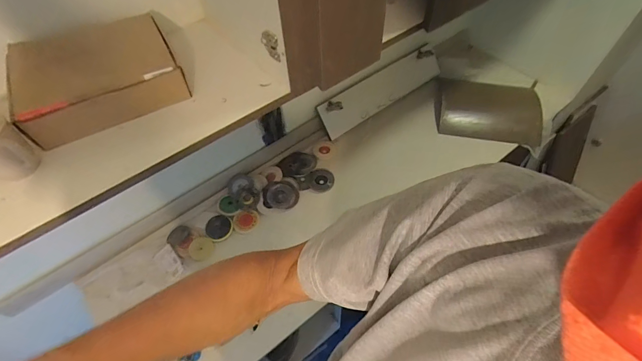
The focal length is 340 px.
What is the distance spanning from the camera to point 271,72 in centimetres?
65.6

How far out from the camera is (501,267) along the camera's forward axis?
199 millimetres

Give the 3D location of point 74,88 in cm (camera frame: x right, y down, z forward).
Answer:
(-44.1, -16.5, 60.2)

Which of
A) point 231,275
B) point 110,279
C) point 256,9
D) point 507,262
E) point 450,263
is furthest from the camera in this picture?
point 110,279

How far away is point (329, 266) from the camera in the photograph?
29.0cm

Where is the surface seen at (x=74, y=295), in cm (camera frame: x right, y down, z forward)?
(-82.5, 38.5, 112.4)

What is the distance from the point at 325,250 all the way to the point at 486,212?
0.14 m

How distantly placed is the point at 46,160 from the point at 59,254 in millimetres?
666

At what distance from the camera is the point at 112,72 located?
0.64 meters

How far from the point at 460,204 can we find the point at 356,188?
3.595ft

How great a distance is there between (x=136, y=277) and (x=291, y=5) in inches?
37.77

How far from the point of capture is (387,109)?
154.8cm

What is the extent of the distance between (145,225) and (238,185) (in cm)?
34.9

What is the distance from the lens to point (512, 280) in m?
0.19

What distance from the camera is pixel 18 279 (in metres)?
1.02

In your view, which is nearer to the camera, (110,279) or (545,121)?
(110,279)

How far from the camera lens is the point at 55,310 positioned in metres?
1.09

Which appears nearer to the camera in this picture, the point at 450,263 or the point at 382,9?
the point at 450,263

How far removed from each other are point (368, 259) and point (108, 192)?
1.572 ft

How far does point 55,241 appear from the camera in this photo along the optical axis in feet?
3.49

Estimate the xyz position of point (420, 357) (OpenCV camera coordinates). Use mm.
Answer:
(64, 114, 215)

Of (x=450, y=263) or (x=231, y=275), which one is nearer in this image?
(x=450, y=263)

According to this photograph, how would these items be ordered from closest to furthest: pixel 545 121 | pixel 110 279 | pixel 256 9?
1. pixel 256 9
2. pixel 110 279
3. pixel 545 121
